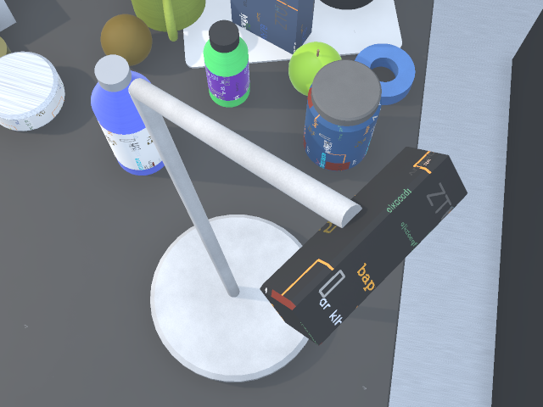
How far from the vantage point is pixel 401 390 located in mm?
1312

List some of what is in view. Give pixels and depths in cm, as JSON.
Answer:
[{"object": "bottle", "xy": [123, 117], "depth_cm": 62.8}]

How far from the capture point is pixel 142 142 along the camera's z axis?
671 millimetres

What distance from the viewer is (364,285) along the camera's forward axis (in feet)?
0.882

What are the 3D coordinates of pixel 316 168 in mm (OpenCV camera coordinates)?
(48, -38, 745)

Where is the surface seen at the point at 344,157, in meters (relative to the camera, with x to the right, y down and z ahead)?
(0.075, -0.048, 0.706)

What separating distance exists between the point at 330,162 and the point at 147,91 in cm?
36.8

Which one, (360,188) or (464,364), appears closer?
(360,188)

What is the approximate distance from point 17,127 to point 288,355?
382 millimetres

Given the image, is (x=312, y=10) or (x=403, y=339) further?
(x=403, y=339)

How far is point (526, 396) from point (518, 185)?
432 millimetres

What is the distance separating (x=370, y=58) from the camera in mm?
773

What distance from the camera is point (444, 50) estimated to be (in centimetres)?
158.5

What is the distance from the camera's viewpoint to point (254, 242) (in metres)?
0.696

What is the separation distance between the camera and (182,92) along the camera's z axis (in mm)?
778

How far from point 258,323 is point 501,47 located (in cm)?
117.3

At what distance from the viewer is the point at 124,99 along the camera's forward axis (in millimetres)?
616
